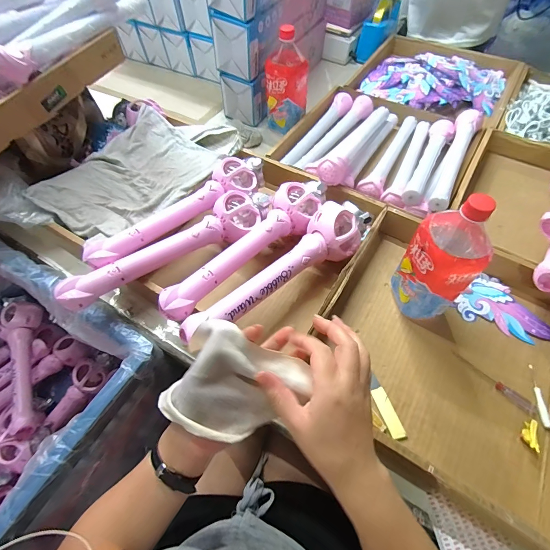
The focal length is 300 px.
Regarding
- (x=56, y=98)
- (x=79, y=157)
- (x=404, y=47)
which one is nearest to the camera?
(x=56, y=98)

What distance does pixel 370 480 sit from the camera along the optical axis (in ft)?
0.827

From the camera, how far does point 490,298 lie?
0.513m

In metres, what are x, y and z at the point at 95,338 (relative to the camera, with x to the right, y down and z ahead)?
(-0.286, 0.102, 0.484)

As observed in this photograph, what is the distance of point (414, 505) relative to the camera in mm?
377

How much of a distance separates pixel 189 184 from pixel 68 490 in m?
0.536

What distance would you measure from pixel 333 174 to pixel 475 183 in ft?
1.088

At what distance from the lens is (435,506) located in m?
0.373

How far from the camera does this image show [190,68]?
0.926 meters

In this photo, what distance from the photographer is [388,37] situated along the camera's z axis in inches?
36.07

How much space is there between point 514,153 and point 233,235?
0.663 metres

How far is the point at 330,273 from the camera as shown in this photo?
0.544 meters

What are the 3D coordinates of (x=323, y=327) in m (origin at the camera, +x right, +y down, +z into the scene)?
(0.048, 0.052, 0.298)

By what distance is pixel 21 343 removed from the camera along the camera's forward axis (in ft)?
2.490

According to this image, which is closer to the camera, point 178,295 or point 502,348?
point 178,295

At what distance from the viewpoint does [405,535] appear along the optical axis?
0.250 meters

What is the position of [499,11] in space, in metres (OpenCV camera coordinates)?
(0.683, -0.801, 0.925)

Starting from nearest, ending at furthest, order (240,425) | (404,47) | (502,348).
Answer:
(240,425) < (502,348) < (404,47)

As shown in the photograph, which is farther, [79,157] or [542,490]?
[79,157]

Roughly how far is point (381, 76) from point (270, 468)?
0.987 metres

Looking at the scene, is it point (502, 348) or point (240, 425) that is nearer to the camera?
point (240, 425)

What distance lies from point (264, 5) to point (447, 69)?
1.783ft

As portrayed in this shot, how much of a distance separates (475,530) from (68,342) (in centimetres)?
92.0
